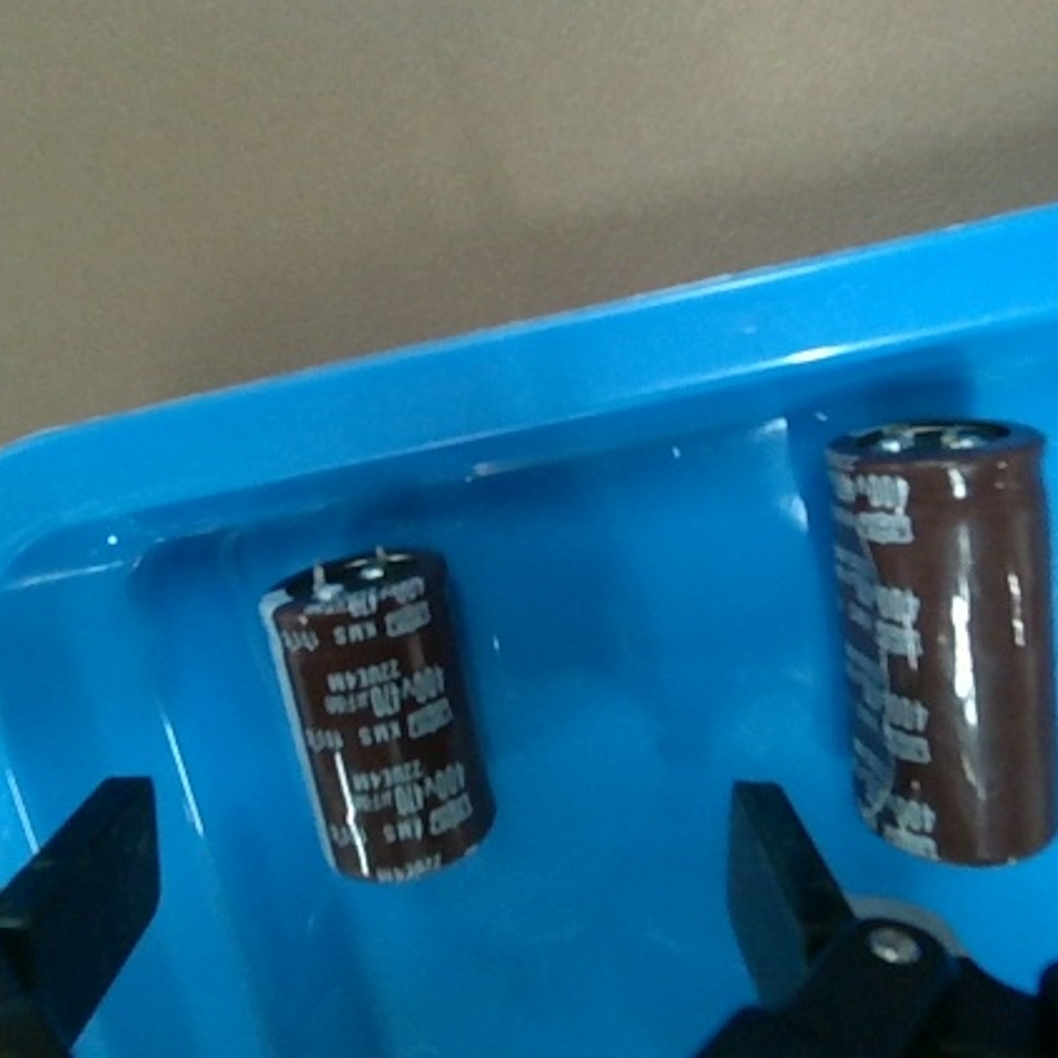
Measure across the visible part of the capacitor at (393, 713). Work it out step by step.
Actual size ~ 2.6 cm
Edge pixels: (302, 731), (467, 699)
Size in pixels = sqrt((467 - 302)**2 + (731 - 699)**2) = 168 px
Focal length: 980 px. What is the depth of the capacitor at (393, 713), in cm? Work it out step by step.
Distance = focal length * actual size / size in pixels = 980 * 2.6 / 168 = 15.2 cm
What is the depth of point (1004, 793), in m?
0.138
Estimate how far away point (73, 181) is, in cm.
16.6
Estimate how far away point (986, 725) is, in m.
0.136
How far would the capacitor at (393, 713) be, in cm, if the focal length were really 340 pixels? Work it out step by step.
Distance = focal length * actual size / size in pixels = 340 * 2.6 / 168 = 5.3 cm
